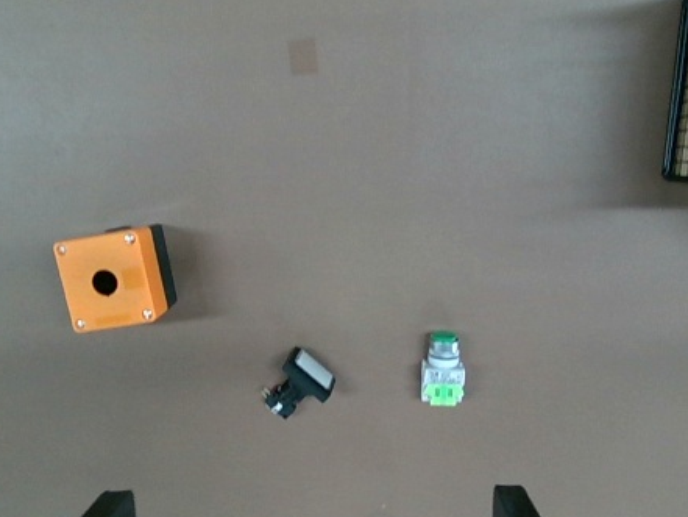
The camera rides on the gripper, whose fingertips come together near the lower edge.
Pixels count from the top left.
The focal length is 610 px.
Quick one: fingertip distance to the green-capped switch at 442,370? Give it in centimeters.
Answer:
39.6 cm.
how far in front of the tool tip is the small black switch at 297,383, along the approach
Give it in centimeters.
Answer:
37.3 cm.
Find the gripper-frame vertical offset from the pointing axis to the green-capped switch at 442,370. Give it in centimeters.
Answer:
Down 6.1 cm.
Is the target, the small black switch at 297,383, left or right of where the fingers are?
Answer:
Left.
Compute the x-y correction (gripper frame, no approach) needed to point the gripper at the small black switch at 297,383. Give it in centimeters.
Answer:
Left 4.4 cm, down 7.0 cm.
